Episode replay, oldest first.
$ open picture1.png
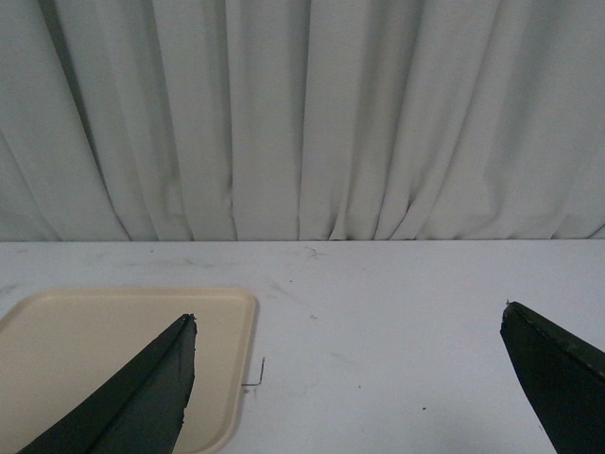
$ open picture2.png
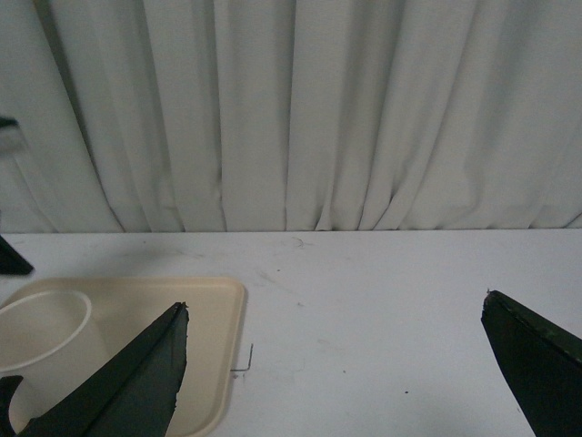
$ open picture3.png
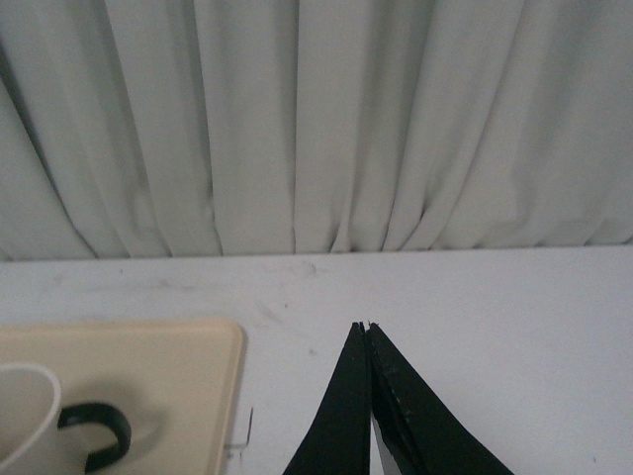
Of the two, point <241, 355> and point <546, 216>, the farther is point <546, 216>.
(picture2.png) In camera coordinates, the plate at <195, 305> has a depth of 46.5 centimeters.
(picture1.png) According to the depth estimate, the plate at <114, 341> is 43.3 centimeters from the camera.
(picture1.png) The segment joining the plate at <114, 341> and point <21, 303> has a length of 15.5 centimeters.
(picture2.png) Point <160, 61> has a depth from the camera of 43.0 centimeters.
